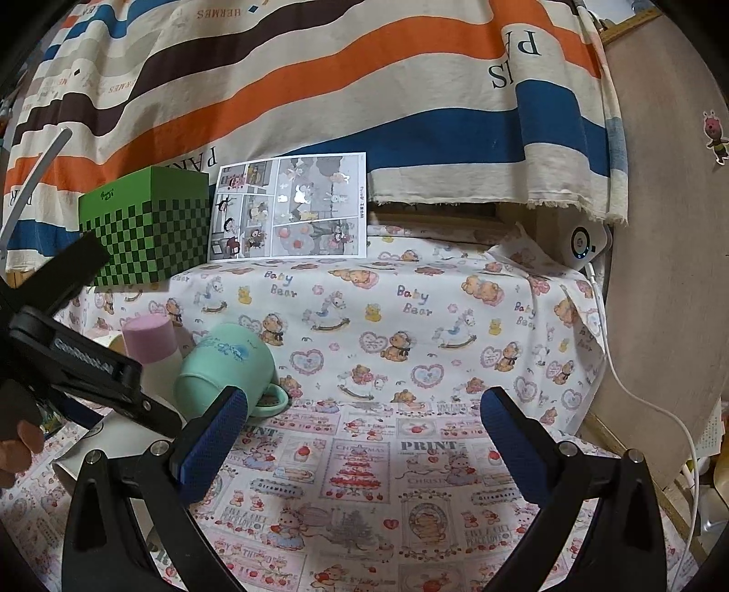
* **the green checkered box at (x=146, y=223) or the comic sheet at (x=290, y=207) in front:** green checkered box
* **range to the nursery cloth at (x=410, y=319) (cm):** 27.3
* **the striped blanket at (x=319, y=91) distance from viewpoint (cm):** 31.5
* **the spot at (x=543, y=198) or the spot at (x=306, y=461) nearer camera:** spot at (x=543, y=198)
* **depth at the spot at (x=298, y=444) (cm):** 23.6
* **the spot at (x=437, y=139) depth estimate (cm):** 26.5
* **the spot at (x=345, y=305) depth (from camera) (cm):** 27.1
